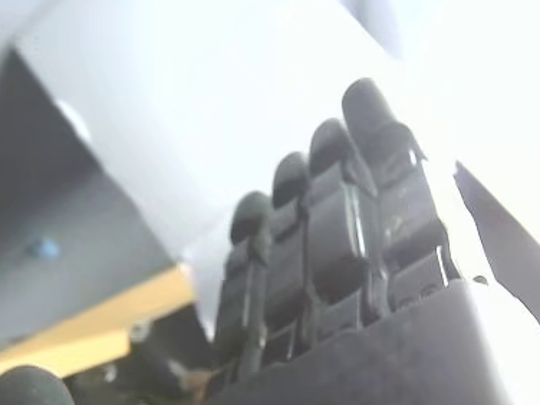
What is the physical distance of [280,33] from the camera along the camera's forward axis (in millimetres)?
250

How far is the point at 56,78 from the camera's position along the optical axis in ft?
0.891

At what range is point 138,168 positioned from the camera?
0.249 meters

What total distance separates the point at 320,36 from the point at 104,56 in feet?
0.381

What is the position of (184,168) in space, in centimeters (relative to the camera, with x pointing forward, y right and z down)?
(24.4, -4.3, -1.7)

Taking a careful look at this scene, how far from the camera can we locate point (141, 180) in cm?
24.7

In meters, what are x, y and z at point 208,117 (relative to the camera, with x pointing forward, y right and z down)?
(0.247, -0.031, -0.042)

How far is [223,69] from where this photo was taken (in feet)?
0.825

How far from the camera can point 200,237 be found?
23.5 cm

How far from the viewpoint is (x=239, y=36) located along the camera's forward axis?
10.00 inches

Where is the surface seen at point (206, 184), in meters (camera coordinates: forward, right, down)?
(0.240, -0.032, -0.009)

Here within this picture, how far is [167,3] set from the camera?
0.876 ft

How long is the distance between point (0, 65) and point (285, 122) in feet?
0.595

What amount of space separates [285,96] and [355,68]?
0.035 m

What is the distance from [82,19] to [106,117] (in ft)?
0.197

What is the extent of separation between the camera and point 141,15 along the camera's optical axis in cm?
26.9
